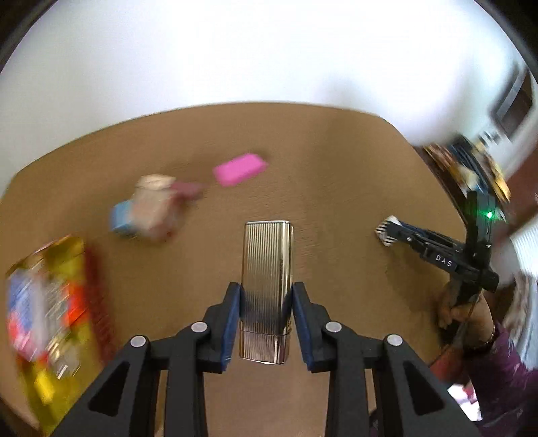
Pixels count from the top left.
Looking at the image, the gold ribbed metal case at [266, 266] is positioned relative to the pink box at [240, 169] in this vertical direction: down.
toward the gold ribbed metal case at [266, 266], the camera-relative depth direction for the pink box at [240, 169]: closer
